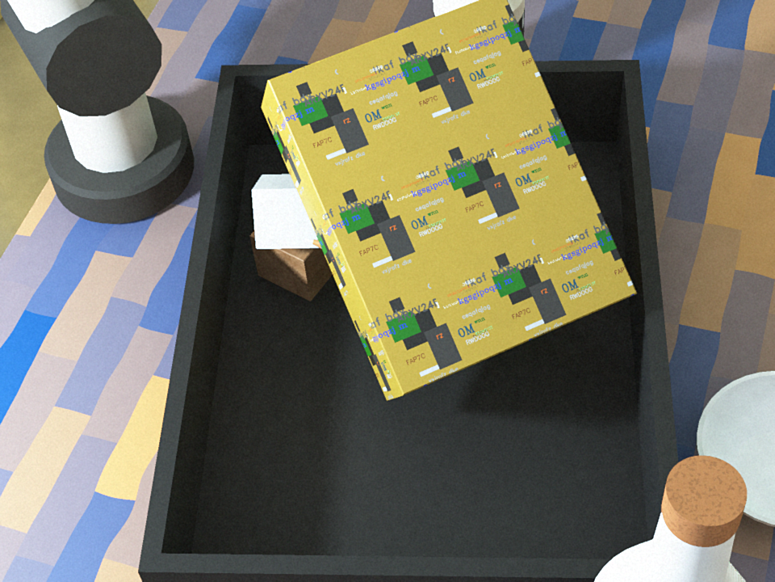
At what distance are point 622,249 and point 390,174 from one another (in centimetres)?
22.6

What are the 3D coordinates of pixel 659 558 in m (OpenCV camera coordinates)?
(0.108, 0.107, 0.550)

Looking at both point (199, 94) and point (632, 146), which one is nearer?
point (632, 146)

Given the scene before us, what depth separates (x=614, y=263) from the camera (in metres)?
0.833

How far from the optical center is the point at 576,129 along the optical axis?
102.3 cm

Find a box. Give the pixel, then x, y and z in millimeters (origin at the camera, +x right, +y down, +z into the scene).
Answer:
[444, 194], at (34, -57, 822)

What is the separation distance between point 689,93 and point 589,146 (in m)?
0.098

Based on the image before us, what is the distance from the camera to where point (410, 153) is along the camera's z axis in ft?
2.698

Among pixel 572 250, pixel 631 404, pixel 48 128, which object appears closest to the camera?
pixel 572 250

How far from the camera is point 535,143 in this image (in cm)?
83.5

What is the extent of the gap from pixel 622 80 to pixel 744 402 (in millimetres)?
254

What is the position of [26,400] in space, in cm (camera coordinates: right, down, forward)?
(-24.2, 7.3, 92.4)

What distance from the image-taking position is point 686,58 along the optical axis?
1.085 m

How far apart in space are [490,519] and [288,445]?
139 mm

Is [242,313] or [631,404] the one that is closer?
[631,404]

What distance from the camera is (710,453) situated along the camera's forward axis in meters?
0.847

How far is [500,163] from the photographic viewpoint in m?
0.830

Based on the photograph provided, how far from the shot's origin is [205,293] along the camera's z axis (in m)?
0.888
